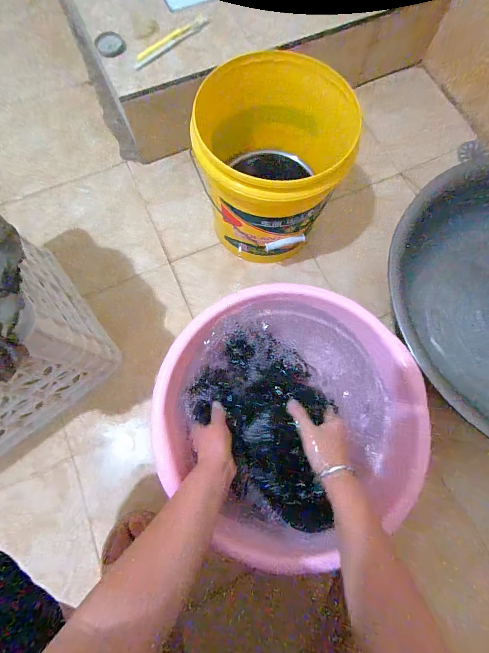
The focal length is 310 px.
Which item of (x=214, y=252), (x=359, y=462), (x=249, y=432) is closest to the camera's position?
(x=249, y=432)

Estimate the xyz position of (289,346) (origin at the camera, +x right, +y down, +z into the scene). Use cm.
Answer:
(7.5, 3.3, 51.9)

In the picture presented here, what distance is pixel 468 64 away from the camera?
2.408 ft

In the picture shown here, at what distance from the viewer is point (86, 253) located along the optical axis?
2.407 ft

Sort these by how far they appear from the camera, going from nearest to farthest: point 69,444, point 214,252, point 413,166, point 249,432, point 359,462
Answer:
point 249,432 < point 359,462 < point 69,444 < point 214,252 < point 413,166

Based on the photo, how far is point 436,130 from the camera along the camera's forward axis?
846mm

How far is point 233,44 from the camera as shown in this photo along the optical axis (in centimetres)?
70.6

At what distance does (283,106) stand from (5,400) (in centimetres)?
69.4

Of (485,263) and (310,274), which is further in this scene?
(310,274)

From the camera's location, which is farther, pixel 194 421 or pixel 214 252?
pixel 214 252

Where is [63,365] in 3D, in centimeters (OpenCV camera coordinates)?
(-29.8, 6.4, 51.0)

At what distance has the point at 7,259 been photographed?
0.36 meters

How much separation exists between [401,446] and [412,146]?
0.85 m

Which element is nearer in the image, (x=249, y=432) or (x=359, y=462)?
(x=249, y=432)

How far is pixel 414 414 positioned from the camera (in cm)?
45.8

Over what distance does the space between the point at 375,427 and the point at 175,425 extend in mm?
316

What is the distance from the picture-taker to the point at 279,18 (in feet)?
2.27

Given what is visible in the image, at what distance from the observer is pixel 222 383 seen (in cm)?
49.3

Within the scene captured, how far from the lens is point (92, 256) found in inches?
29.05

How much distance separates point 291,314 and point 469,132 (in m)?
0.75

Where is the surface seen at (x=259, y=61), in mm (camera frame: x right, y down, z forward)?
(25, -451, 528)

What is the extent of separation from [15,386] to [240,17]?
0.89m

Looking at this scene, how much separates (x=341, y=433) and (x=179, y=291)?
42.9cm
